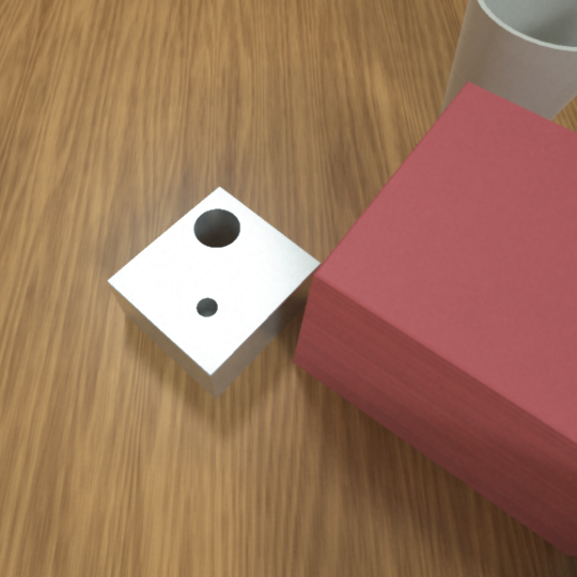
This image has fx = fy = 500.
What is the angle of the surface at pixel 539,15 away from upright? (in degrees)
8°
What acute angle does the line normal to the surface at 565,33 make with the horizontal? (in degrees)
8°
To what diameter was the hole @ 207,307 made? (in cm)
1 cm
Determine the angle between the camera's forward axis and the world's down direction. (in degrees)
27°
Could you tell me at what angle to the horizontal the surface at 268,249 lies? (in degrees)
0°
